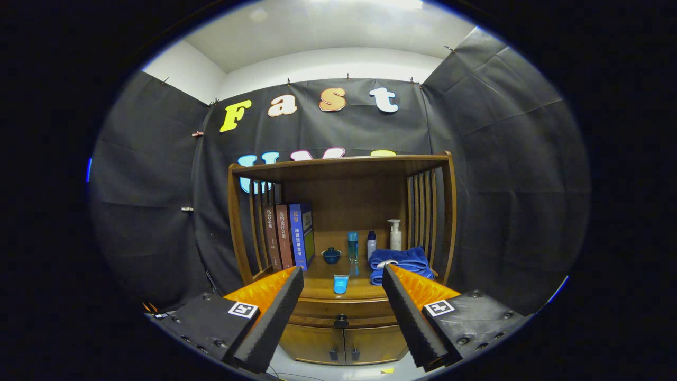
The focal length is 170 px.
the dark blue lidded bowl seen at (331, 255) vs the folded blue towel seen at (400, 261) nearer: the folded blue towel
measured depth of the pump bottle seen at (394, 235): 60.4 cm
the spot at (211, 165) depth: 102.9 cm
